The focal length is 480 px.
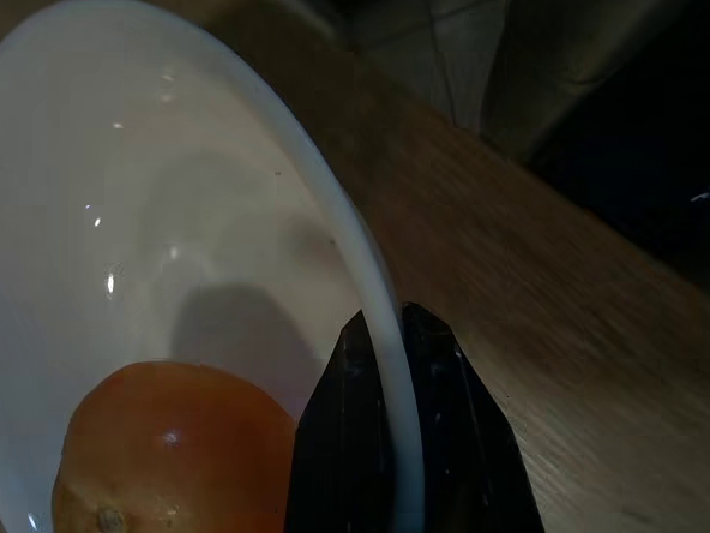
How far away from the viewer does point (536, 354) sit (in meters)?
0.141

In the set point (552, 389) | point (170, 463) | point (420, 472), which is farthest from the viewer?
point (552, 389)

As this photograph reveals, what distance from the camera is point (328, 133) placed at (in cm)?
16.1

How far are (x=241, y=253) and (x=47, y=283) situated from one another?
0.258 feet

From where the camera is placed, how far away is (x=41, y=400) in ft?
0.540

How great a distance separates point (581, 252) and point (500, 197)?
0.028 m

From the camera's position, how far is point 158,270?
0.161m

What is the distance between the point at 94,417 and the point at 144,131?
0.078m

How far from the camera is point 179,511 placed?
9.8cm

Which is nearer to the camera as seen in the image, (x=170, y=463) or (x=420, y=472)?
(x=420, y=472)

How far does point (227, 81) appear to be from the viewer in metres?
0.081

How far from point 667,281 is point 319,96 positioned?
0.121 metres

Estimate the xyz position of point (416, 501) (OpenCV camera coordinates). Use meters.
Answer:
(0.009, 0.034, 0.068)

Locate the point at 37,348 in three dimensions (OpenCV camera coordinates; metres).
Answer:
(-0.111, 0.029, 0.166)

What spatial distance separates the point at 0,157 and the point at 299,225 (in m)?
0.095

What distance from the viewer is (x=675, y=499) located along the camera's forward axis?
12.9 cm

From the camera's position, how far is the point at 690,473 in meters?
0.128

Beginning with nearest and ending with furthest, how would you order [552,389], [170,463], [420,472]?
[420,472] → [170,463] → [552,389]

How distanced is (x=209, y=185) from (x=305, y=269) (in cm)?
3.8

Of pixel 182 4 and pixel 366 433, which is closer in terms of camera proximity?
pixel 366 433

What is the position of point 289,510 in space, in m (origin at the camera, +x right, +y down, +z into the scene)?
(-0.009, 0.032, 0.063)

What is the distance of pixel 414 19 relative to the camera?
92.5 cm

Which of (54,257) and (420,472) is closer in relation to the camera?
(420,472)
